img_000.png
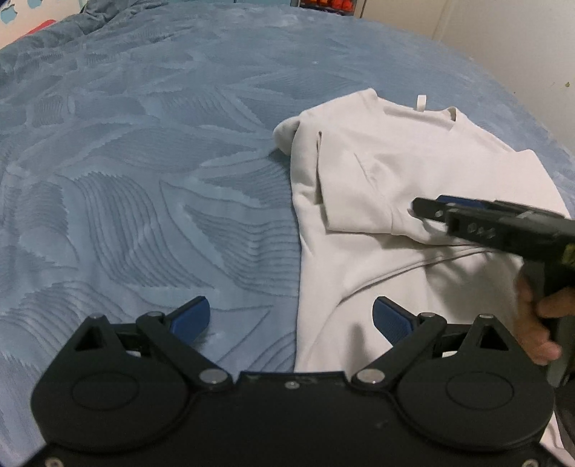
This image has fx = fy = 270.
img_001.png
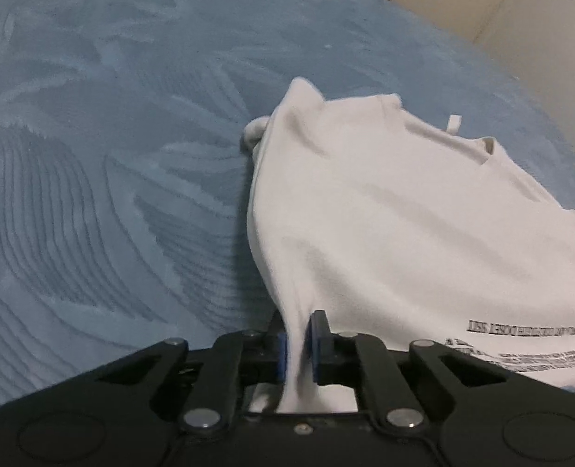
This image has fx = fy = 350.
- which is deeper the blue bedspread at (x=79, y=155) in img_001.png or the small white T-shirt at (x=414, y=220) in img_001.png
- The small white T-shirt.
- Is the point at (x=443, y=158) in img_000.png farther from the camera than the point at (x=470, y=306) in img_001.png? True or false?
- True.
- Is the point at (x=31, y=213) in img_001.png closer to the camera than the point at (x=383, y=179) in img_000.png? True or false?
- True.
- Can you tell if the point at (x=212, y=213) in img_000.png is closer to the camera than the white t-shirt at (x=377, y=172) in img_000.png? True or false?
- True.
